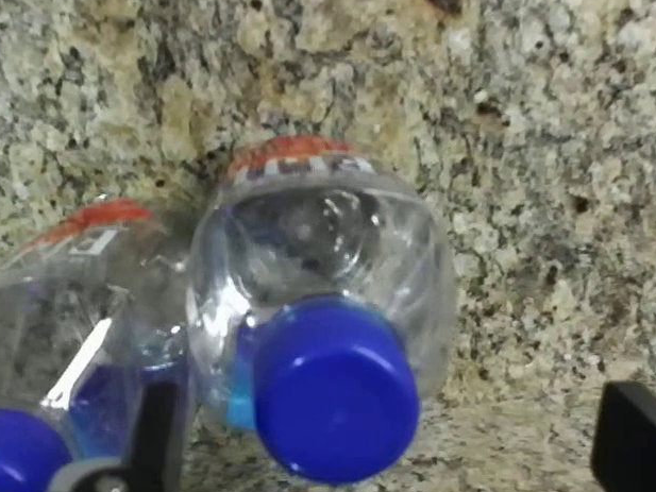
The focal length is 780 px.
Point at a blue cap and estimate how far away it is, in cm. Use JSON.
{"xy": [335, 388], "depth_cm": 13.6}
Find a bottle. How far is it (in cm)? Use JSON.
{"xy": [321, 287], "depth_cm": 17.1}
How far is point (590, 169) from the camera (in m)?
0.30
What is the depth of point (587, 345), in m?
0.32
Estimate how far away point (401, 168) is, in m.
0.30
